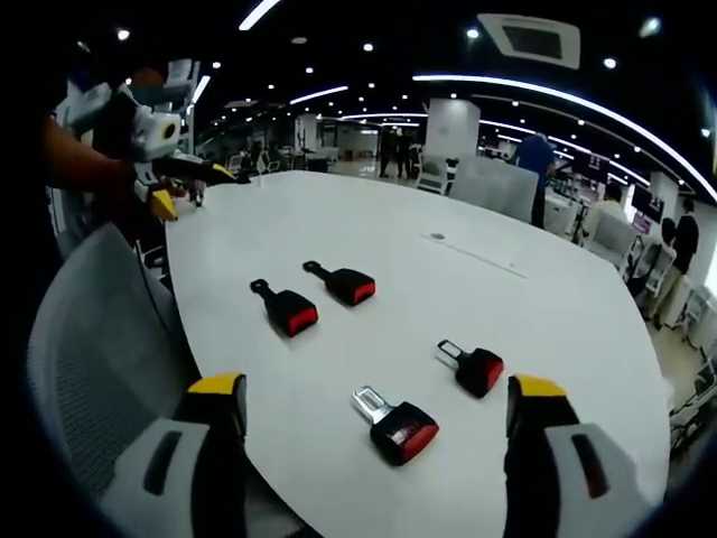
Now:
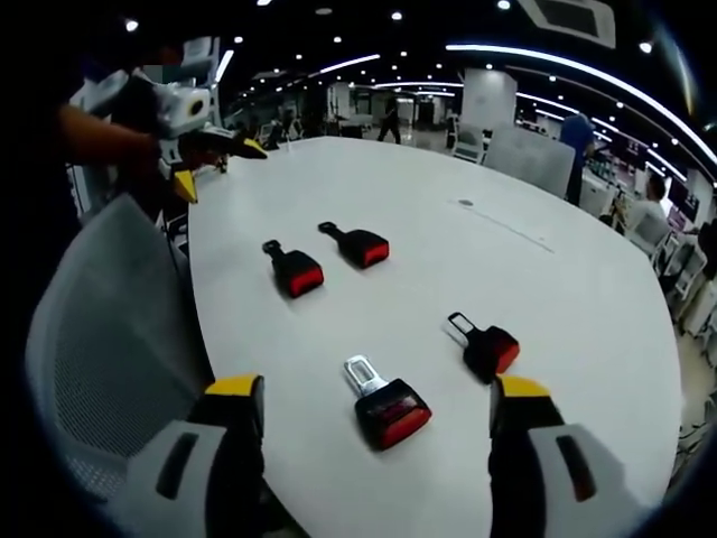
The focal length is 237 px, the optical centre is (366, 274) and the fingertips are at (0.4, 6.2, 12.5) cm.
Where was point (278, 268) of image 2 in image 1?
[271, 308]
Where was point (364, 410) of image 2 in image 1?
[380, 434]
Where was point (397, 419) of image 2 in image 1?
[411, 436]
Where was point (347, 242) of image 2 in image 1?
[335, 281]
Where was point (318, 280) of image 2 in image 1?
[313, 319]
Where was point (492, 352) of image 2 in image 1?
[481, 371]
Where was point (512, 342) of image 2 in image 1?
[497, 360]
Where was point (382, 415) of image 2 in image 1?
[397, 434]
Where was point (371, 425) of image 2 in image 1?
[388, 445]
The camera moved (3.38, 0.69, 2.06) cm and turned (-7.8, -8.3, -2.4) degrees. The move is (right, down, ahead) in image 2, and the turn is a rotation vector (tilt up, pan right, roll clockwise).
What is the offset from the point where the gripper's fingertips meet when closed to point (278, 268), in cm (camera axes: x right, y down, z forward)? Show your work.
In image 1: (271, 308)
Lens distortion: small
With the camera's turn undone = (271, 308) rotated by (7.8, 8.3, 2.4) degrees = (309, 272)
Disparity in x = 309 − 278 = 31 px
Pixels from centre = 309 − 366 = -57 px
Depth = (focal length × move right − pixels from centre × move ahead) / disparity = (237 × 3.38 − (-57) × 2.06) / 31 = (801.06 − (-117.42)) / 31 = 918.48 / 31 = 29.6 cm
Right of the camera ≈ -11.6 cm
Down from the camera ≈ -0.8 cm
From the fingertips = (right, down, depth) − fingertips = (-11.6, -0.8, 29.6) − (0.4, 6.2, 12.5) = (-12.0, -7.0, 17.1) cm
Between the fingers? no
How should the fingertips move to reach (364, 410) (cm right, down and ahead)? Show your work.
In image 1: (380, 434)
Lens distortion: large, but it has little effect on this depth
With the camera's turn undone = (380, 434) rotated by (7.8, 8.3, 2.4) degrees = (407, 394)
Disparity in x = 407 − 364 = 43 px
Pixels from centre = 407 − 366 = 41 px
Depth = (focal length × move right − pixels from centre × move ahead) / disparity = (237 × 3.38 − 41 × 2.06) / 43 = (801.06 − 84.46) / 43 = 716.6 / 43 = 16.7 cm
Right of the camera ≈ -0.2 cm
Down from the camera ≈ 10.8 cm
From the fingertips = (right, down, depth) − fingertips = (-0.2, 10.8, 16.7) − (0.4, 6.2, 12.5) = (-0.6, 4.6, 4.2) cm
Between the fingers? no
